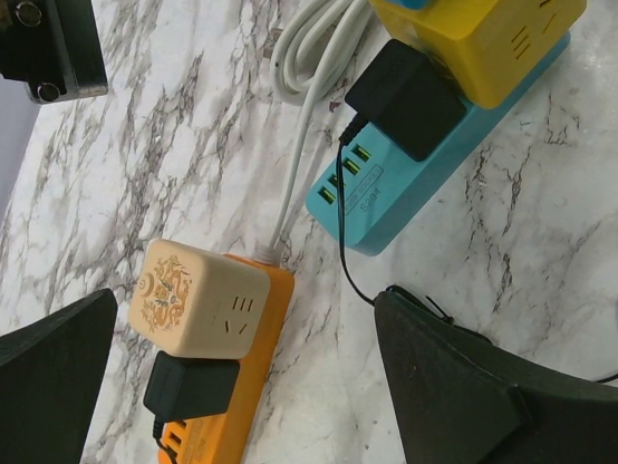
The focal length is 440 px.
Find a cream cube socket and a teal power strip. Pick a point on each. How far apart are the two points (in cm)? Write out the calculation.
Cream cube socket: at (198, 300), depth ≈ 22.9 cm
Teal power strip: at (388, 186), depth ≈ 23.6 cm
Gap across the image ≈ 11.9 cm
Depth gap = 23.6 - 22.9 = 0.7 cm
Distance = √(gap across the image² + depth gap²) = √(11.9² + 0.7²) = 11.9 cm
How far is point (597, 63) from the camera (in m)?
0.213
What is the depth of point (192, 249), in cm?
24.1
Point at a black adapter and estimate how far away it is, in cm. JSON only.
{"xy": [401, 94], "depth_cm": 18.9}
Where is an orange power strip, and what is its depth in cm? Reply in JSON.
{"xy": [210, 443], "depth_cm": 28.3}
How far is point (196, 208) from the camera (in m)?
0.377
